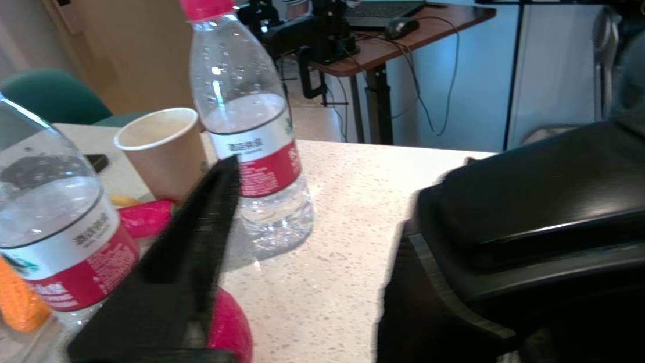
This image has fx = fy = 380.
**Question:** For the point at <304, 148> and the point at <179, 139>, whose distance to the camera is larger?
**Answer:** The point at <304, 148>.

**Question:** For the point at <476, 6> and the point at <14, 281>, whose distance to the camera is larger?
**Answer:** The point at <476, 6>.

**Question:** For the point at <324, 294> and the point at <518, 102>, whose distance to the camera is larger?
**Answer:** The point at <518, 102>.

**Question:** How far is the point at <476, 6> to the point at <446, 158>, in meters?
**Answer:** Roughly 0.857 metres.

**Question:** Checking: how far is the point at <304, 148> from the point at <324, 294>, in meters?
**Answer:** Roughly 0.232 metres.

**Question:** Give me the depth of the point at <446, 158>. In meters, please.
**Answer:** Roughly 0.407 metres.

